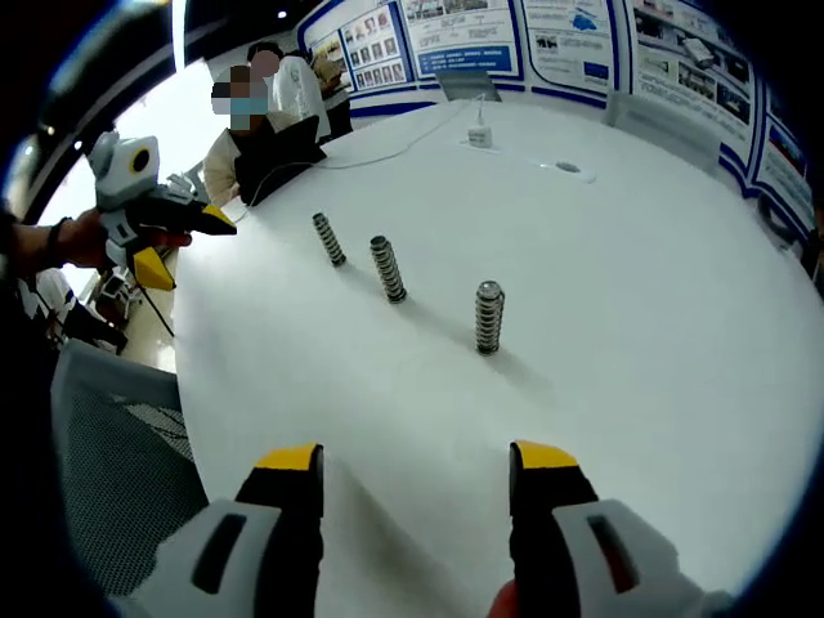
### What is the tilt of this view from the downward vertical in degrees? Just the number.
41

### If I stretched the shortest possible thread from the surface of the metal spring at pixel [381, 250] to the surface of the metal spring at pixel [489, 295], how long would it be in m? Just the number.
0.07

